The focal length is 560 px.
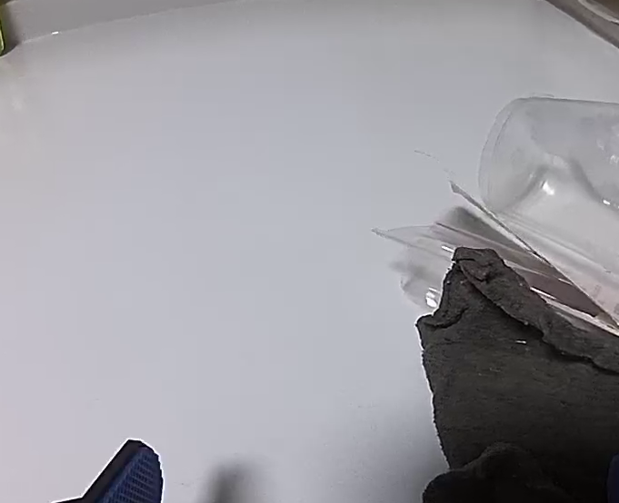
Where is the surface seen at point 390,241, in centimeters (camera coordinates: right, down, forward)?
(3.1, -0.4, 21.2)

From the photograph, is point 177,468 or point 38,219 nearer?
point 177,468

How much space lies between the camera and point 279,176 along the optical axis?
0.808 feet

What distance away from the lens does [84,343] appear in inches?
7.09

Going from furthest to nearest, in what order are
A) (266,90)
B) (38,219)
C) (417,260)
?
(266,90) → (38,219) → (417,260)

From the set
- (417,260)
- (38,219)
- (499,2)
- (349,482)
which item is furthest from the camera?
(499,2)

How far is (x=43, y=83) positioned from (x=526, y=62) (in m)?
0.33

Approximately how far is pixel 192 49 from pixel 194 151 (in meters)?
0.14

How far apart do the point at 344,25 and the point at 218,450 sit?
33.2cm

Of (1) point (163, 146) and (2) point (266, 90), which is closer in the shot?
(1) point (163, 146)

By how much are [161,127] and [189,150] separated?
0.03m

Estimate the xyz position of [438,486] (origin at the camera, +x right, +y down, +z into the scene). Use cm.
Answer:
(2.8, 5.3, 11.6)

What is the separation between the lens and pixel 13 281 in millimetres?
205

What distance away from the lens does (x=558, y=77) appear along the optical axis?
12.95 inches

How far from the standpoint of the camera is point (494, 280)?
0.14 meters

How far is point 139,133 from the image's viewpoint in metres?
0.28

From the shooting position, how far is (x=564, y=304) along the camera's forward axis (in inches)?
5.43

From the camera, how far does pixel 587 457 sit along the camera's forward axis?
0.11 meters

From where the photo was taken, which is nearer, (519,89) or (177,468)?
(177,468)

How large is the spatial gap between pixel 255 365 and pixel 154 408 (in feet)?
0.11

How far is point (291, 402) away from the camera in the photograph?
16.0 centimetres

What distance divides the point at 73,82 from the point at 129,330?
236 millimetres

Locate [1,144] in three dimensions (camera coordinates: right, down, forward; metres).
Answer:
(-0.183, -0.065, 0.290)
